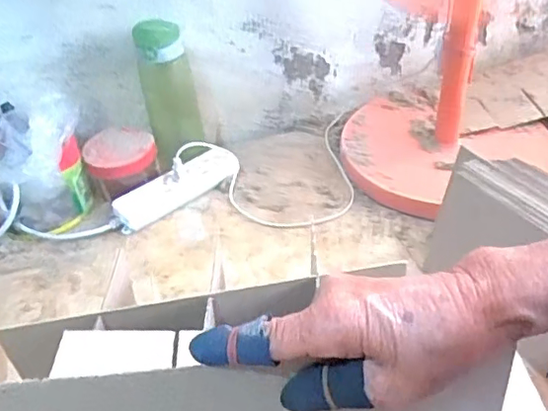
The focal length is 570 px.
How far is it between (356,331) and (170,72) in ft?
2.18

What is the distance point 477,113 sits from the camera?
0.88 m

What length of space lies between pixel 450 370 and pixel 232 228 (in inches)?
21.78

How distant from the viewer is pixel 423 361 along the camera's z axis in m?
0.26

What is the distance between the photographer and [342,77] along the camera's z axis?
965mm

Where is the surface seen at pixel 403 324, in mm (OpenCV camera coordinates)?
(60, 55, 262)

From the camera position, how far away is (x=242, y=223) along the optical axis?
2.634 ft

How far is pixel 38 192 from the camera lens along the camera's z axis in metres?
0.76

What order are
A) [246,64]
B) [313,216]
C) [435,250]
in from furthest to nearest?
1. [246,64]
2. [313,216]
3. [435,250]

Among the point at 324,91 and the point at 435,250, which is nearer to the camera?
the point at 435,250

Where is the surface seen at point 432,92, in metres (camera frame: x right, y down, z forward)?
(0.270, -0.192, 0.960)

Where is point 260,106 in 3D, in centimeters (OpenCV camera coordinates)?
(-2.3, -16.8, 96.0)

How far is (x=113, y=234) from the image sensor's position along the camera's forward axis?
79.9 centimetres

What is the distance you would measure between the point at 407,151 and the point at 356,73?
7.52 inches

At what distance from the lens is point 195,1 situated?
2.803 feet

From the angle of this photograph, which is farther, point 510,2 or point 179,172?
point 510,2

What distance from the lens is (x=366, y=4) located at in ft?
2.93

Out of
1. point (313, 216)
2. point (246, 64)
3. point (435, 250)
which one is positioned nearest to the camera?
point (435, 250)

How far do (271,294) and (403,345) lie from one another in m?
0.27

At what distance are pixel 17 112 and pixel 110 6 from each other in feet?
0.68

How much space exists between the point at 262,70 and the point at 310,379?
2.345ft

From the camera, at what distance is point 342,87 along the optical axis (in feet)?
3.19
